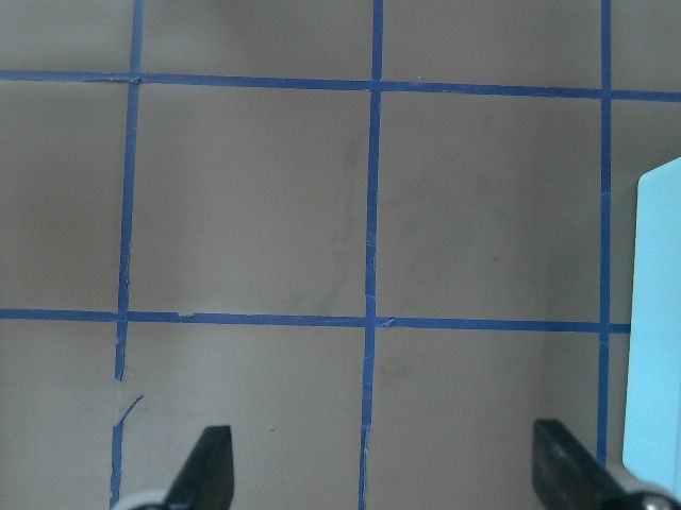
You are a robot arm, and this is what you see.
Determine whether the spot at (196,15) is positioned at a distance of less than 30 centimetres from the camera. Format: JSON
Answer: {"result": false}
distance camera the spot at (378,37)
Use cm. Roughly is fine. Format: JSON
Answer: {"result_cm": 50}
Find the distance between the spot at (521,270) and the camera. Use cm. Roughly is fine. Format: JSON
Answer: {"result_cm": 50}
